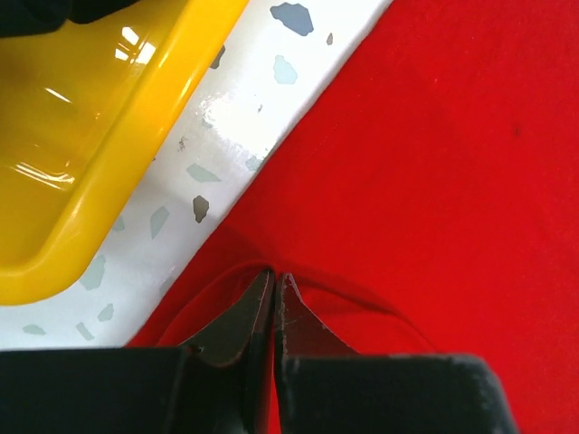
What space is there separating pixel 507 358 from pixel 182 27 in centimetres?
32.3

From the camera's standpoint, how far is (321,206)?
0.598ft

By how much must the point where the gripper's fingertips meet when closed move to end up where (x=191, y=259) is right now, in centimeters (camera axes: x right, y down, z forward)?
(-4.1, -0.5, 1.9)

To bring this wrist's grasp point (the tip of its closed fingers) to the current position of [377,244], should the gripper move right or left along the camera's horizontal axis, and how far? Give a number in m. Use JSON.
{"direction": "right", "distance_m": 0.055}

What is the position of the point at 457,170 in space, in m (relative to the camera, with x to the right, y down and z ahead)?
(0.095, -0.029, 0.205)

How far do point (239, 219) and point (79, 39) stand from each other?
0.305 ft

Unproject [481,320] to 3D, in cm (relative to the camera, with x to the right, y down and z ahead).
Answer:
(13.7, 7.4, 25.6)

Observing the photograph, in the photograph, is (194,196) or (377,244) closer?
(194,196)

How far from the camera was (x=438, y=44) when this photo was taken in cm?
17.6

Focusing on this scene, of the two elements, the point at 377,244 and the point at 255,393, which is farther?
the point at 377,244

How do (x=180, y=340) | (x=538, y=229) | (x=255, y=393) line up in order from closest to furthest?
(x=255, y=393)
(x=180, y=340)
(x=538, y=229)

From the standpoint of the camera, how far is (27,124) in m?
0.127

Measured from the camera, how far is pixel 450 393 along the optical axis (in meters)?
0.031

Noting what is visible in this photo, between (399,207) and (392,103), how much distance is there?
0.057 metres

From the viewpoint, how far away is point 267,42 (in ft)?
0.489

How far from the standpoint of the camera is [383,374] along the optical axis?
1.26 inches

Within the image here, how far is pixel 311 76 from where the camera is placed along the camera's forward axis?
0.524ft

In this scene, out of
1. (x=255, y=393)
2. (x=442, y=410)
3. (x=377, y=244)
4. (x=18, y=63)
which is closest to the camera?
(x=442, y=410)

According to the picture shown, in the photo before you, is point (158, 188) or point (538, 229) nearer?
point (158, 188)

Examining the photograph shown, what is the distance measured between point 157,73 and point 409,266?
0.584 feet

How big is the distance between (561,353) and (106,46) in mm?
399

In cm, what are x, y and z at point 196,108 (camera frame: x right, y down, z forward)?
(-4.1, -4.7, 14.8)

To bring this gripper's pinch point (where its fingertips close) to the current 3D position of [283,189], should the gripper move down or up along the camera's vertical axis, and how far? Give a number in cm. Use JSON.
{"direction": "up", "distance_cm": 3.9}

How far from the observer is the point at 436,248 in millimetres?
218

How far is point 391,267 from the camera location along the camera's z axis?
21.1cm

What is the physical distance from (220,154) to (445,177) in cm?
13.0

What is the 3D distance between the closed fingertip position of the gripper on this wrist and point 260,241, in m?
0.033
